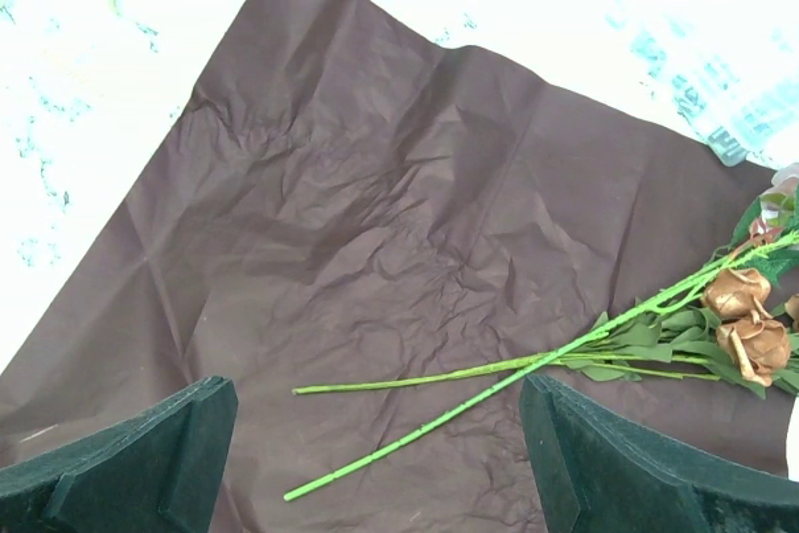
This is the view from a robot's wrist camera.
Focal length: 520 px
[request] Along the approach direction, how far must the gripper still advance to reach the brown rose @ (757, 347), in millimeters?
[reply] 117 mm
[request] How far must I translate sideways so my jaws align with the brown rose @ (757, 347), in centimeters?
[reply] 23.8 cm right
